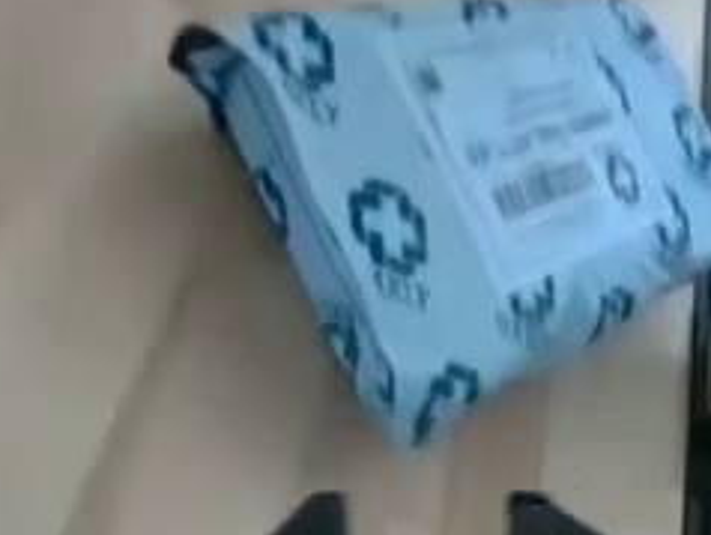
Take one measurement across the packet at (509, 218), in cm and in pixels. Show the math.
Real size ≈ 10.4 cm
Edge pixels: (389, 7), (582, 345)
Size in pixels = √((582 - 389)² + (345 - 7)²) = 389 px
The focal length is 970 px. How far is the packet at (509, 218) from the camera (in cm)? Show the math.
Depth = focal length × real size / size in pixels = 970 × 10.4 / 389 = 25.9 cm
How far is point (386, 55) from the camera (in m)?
0.244
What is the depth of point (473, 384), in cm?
23.3
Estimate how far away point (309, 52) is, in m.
0.228
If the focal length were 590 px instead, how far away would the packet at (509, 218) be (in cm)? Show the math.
Depth = focal length × real size / size in pixels = 590 × 10.4 / 389 = 15.8 cm
